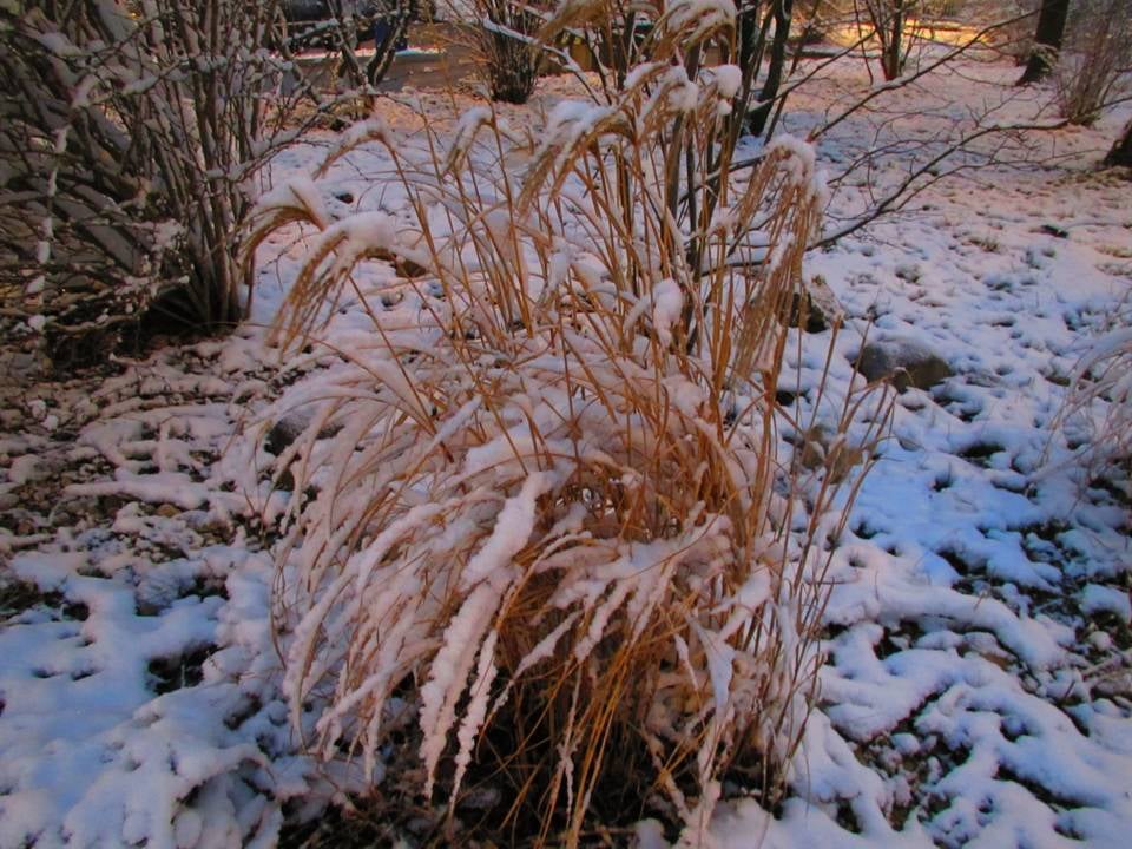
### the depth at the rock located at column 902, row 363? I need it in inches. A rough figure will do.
approx. 109 in

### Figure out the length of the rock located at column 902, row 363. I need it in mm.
approx. 280 mm

